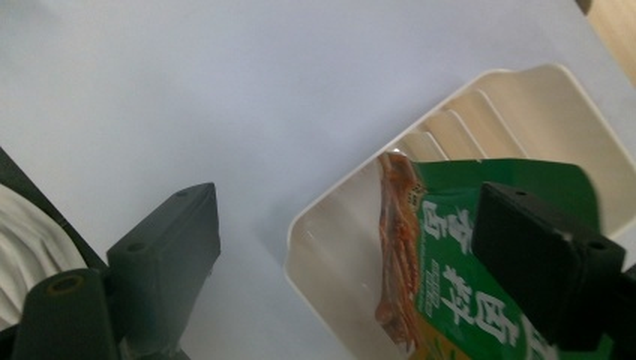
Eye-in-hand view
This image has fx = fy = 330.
**What's the distance to the surface at x=290, y=302 from the camera position?
A. 171 mm
B. 1154 mm
C. 611 mm
D. 323 mm**
D

**Find the depth of the surface at x=242, y=260.
A. 318 mm
B. 639 mm
C. 1283 mm**
A

**Work out how far the surface at x=53, y=147 is from the camera's viewpoint.
A. 165 mm
B. 308 mm**
B

**How far into the scene is the surface at x=137, y=143, counting from the camera?
A. 110 mm
B. 184 mm
C. 511 mm
D. 306 mm**
D

**what is distance of the surface at x=18, y=63 to the camera
A. 300 mm
B. 516 mm**
A

**Estimate how far from the lens the surface at x=635, y=245 is.
A. 213 mm
B. 317 mm**
B

